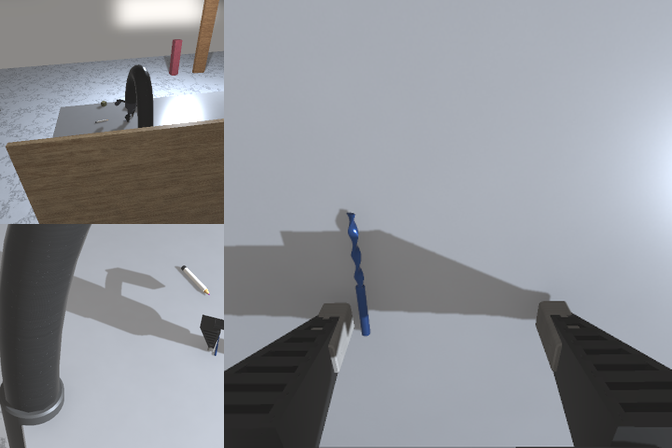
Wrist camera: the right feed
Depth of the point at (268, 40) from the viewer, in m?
Approximately 0.091 m.
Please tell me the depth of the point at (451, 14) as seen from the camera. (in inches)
Approximately 3.5 in.
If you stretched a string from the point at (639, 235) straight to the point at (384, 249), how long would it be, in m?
Approximately 0.087 m.
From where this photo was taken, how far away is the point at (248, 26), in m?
Approximately 0.089 m.
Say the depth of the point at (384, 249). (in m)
Approximately 0.115 m.
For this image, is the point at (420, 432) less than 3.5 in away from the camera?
No.
